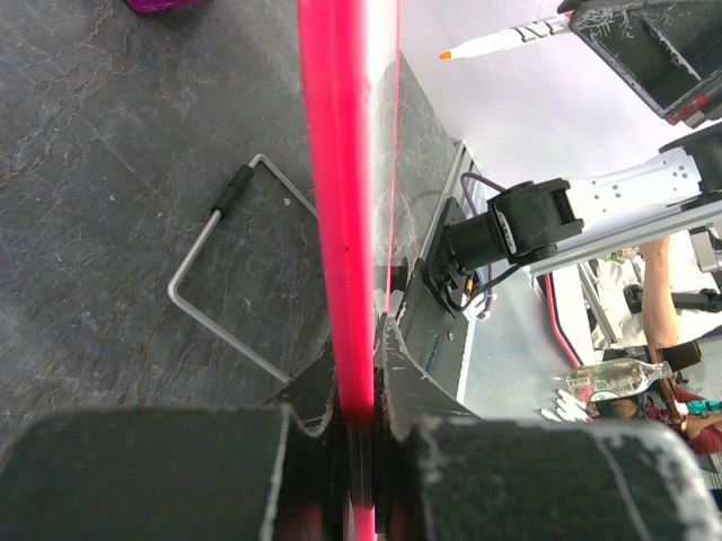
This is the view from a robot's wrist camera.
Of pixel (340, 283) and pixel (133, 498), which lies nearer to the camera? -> Pixel (133, 498).
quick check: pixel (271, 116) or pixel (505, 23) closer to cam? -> Pixel (271, 116).
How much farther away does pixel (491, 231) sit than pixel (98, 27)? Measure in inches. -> About 10.2 inches.
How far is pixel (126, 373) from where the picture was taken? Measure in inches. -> About 8.2 inches.
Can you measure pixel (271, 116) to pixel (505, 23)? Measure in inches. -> About 18.8 inches.
